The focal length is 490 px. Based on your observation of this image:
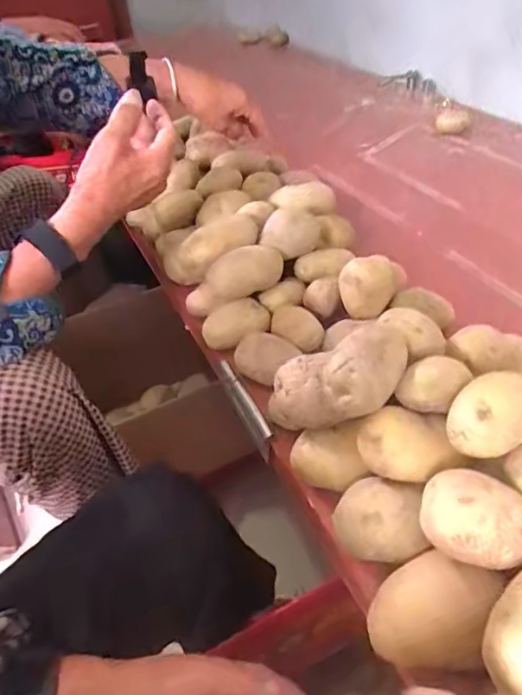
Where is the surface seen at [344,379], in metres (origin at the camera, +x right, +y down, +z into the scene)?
(0.055, 0.021, 0.332)

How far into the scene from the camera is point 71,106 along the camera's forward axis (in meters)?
0.635

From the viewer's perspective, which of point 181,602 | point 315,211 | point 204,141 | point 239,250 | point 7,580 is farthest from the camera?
point 204,141

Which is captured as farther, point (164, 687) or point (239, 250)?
point (239, 250)

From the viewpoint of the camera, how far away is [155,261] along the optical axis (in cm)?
72.6

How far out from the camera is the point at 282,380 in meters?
0.383

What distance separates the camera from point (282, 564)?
790 mm

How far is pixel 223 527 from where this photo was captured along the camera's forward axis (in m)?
0.463

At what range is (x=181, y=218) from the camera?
634mm

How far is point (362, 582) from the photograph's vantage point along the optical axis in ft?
1.172

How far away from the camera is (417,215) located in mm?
698

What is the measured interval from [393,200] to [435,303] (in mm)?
273

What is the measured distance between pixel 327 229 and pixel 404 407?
27.7 cm

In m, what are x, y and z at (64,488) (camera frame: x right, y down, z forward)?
(-0.197, 0.142, 0.495)

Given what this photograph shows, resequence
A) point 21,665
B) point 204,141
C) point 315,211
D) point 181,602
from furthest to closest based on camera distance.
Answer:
point 204,141, point 315,211, point 181,602, point 21,665

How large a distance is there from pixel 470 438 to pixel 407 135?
0.745 meters

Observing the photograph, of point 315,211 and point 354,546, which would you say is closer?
point 354,546

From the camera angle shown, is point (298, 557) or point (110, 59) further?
point (298, 557)

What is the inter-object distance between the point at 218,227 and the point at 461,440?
337 millimetres

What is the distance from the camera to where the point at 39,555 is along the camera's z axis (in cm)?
38.7

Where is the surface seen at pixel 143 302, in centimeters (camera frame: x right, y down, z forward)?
(-20.6, -8.0, 86.2)

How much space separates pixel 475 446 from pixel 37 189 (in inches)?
27.05

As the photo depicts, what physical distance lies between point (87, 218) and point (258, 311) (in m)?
0.191
